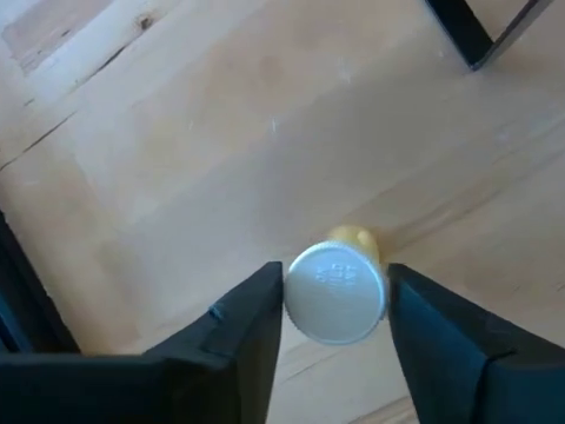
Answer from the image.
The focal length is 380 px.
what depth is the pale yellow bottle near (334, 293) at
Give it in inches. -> 3.7 inches
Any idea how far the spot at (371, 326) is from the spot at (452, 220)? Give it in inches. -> 2.8 inches
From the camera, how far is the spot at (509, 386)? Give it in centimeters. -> 5.2 centimeters
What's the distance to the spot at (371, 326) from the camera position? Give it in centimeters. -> 9.3 centimeters
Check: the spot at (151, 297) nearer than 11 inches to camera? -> yes
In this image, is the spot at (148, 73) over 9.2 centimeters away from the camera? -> yes
